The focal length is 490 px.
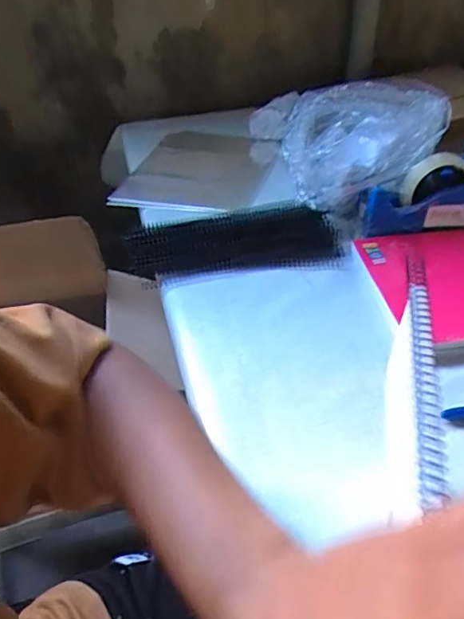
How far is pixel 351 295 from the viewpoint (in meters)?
0.59

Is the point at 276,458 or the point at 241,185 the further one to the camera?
the point at 241,185

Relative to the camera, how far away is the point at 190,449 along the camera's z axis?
0.27 metres

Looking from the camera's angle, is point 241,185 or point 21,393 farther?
point 241,185

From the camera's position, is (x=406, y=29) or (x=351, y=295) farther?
(x=406, y=29)

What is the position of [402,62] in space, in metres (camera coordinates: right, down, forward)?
(0.439, -0.637, 1.249)

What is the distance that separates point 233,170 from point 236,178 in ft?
0.05

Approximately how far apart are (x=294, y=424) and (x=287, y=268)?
244mm

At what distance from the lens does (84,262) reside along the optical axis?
0.80 m

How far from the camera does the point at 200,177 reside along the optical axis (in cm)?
84.6

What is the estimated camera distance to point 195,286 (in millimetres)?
615

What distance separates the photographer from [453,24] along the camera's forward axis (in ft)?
4.03

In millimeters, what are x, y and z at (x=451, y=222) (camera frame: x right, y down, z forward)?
(295, -117, 652)

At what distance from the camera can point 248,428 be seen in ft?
1.52

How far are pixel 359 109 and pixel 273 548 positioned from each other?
654mm

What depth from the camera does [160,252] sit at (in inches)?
26.14

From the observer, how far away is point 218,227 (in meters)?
0.68

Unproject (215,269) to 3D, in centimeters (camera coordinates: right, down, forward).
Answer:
(-2.1, -5.2, 63.5)

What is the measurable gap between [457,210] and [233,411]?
16.25 inches

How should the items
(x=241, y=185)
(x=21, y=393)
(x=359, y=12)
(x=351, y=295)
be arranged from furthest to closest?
1. (x=359, y=12)
2. (x=241, y=185)
3. (x=351, y=295)
4. (x=21, y=393)

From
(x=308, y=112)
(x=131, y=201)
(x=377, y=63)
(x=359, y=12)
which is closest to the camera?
(x=308, y=112)

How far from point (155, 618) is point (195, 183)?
25.60 inches

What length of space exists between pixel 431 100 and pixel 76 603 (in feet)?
2.27
